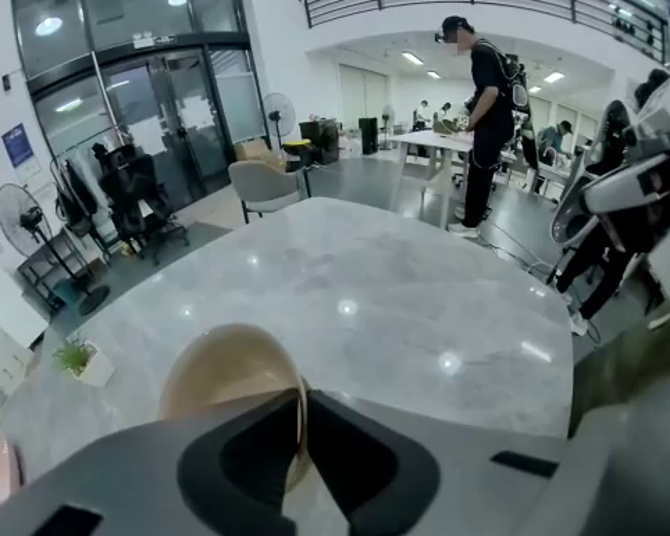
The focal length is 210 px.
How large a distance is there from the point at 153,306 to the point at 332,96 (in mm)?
6010

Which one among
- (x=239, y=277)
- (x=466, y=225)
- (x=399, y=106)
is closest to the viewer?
(x=239, y=277)

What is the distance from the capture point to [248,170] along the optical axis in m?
1.07

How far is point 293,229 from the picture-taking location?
0.44 meters

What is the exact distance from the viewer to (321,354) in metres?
0.23

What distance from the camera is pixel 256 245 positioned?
0.40 m

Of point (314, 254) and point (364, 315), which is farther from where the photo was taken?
point (314, 254)

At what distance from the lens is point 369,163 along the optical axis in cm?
412.4

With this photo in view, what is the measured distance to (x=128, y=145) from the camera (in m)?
1.13

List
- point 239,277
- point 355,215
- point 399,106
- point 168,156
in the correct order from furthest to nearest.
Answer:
point 399,106 → point 168,156 → point 355,215 → point 239,277

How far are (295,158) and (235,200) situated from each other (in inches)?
54.52

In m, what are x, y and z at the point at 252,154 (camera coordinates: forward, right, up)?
(3.091, -1.295, 1.905)

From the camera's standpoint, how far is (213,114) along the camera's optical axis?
108.22 inches

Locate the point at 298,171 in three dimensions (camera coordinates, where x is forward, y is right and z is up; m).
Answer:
(1.237, -0.213, 0.603)

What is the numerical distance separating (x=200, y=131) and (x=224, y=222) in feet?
6.47

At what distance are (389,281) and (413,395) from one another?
16.6 centimetres

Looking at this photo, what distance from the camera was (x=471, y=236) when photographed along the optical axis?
1795 mm

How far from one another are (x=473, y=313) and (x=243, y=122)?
4460 mm

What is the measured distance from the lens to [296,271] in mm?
337

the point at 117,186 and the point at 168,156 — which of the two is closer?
the point at 117,186

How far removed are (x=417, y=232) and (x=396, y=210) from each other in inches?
78.76

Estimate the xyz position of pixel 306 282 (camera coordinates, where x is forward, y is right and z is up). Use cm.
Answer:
(31.6, -4.3, -2.2)

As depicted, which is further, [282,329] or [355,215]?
[355,215]
